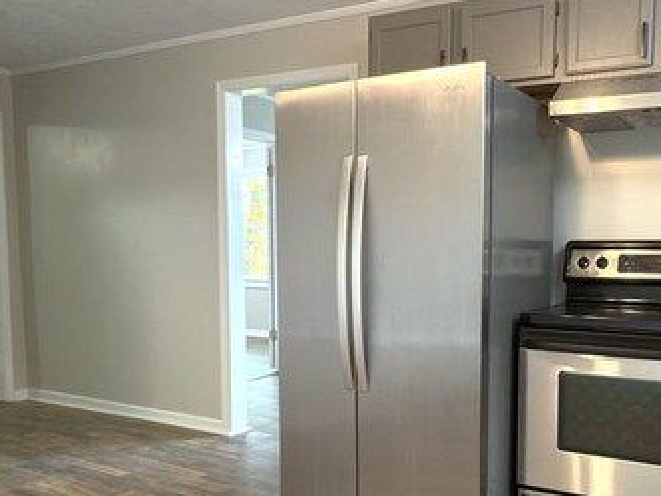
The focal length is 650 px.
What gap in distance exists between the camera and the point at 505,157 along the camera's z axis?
2.40 metres

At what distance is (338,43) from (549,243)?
5.41 feet

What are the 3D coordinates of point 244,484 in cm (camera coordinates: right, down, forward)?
(-43, 120, 326)

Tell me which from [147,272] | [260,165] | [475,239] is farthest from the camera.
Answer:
[260,165]

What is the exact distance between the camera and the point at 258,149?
7582mm

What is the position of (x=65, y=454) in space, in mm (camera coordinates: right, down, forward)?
(-1505, 1197, 3834)

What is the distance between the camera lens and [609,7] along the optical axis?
8.29 ft

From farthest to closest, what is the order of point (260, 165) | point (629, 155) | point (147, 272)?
point (260, 165) > point (147, 272) > point (629, 155)

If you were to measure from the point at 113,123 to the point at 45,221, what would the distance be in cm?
101

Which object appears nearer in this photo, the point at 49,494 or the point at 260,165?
the point at 49,494

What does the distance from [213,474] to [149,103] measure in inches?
96.7

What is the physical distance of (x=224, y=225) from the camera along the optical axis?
415 cm

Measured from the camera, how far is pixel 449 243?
7.63 ft

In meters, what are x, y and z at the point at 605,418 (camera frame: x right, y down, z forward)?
(1.01, 0.62, 2.24)

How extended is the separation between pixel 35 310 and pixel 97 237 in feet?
3.04

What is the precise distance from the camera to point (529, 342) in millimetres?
2398

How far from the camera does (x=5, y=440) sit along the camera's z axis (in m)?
4.15

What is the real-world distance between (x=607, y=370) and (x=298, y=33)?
2575mm

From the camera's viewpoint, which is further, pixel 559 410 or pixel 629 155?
pixel 629 155

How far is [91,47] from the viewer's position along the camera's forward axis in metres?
4.56

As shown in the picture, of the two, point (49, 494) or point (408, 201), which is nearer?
point (408, 201)

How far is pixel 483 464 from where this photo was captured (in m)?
2.28

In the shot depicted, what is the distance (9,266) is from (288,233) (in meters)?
3.35
